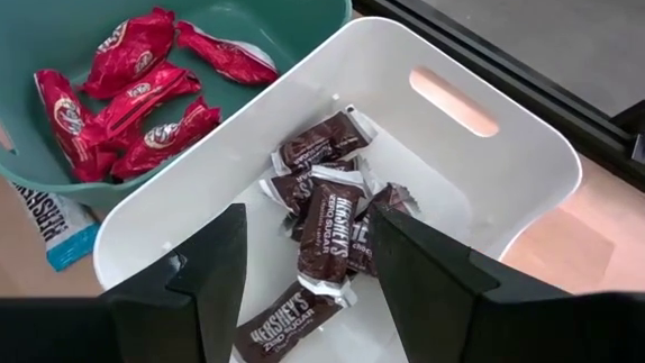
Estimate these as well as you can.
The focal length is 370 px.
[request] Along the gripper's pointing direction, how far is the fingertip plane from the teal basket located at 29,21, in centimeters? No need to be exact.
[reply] 15cm more.
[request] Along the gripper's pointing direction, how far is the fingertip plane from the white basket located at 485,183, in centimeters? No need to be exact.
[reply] 10cm more.
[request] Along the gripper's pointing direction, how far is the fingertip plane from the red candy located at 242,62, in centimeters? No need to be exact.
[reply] 17cm more.
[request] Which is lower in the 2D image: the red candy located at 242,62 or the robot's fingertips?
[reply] In the 2D image, the robot's fingertips appear lower than the red candy located at 242,62.
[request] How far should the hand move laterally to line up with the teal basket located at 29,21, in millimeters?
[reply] 168mm to the left, more or less.
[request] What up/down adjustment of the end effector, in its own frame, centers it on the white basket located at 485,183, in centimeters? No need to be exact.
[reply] In gripper coordinates, the vertical correction needed to align with the white basket located at 485,183 is 3cm down.
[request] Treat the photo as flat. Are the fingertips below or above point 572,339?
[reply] The fingertips appear above point 572,339 in the photo.
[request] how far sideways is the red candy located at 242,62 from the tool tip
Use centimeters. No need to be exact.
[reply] Roughly 4cm to the left for the red candy located at 242,62.
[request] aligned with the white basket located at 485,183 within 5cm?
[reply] No
